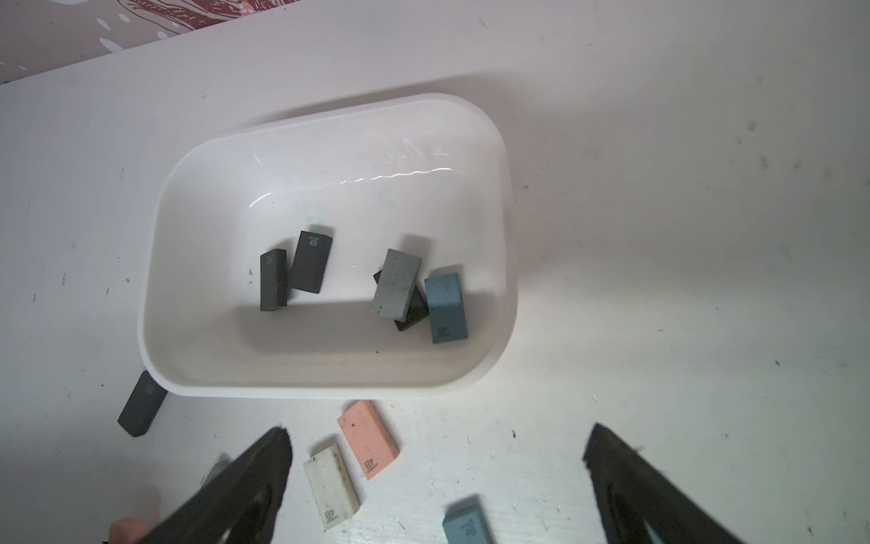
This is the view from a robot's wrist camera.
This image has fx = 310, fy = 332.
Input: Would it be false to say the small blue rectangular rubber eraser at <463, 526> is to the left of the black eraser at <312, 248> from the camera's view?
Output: Yes
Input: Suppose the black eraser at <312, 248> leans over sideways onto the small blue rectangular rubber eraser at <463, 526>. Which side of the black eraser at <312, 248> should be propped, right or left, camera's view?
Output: Right
